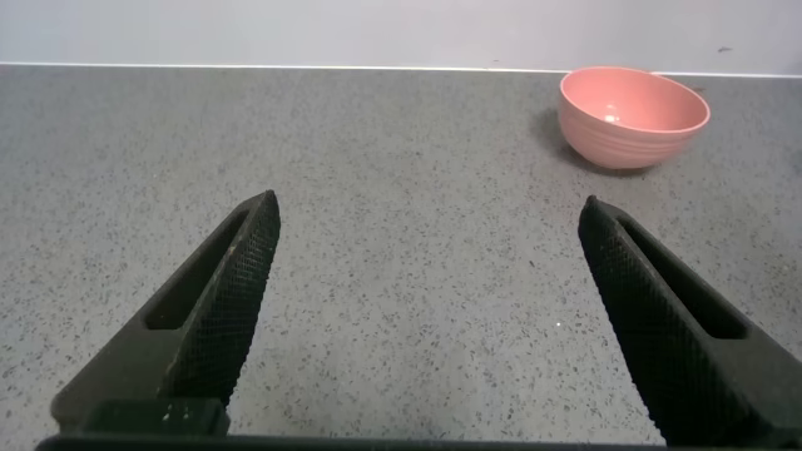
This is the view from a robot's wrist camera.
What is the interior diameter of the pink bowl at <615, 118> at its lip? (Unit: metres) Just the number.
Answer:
0.133
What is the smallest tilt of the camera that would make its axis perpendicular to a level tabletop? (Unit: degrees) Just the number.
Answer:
45
